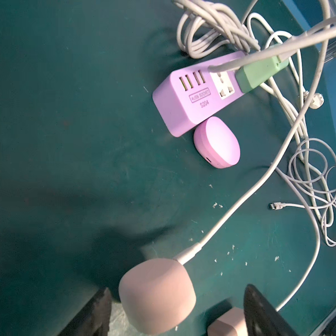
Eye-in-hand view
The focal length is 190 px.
Q1. Would the gripper have to move left or right to meet the round pink plug near [158, 295]?
A1. Left

